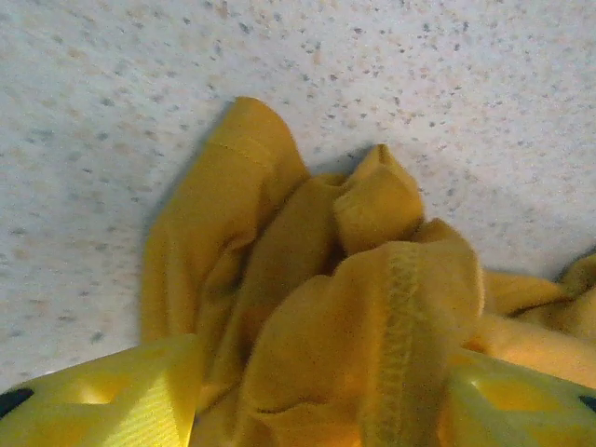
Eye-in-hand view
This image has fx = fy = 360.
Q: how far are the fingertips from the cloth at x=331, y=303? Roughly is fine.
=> 2 cm.
